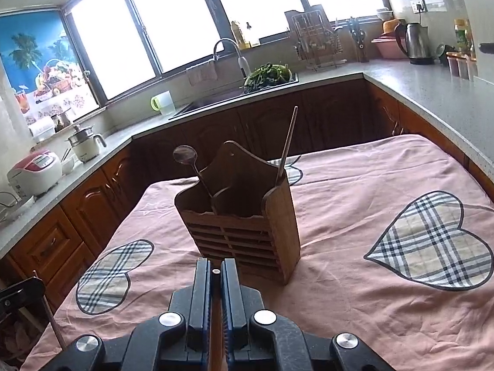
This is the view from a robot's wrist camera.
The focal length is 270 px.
Verify: width of the slatted wooden utensil holder > 32 cm? Answer: no
The slatted wooden utensil holder and the metal spoon at (183, 154): which is further from the camera? Answer: The farther one is the metal spoon.
How distant is the metal spoon at (183, 154) from the slatted wooden utensil holder at (246, 223)? Answer: Close to 15 cm.
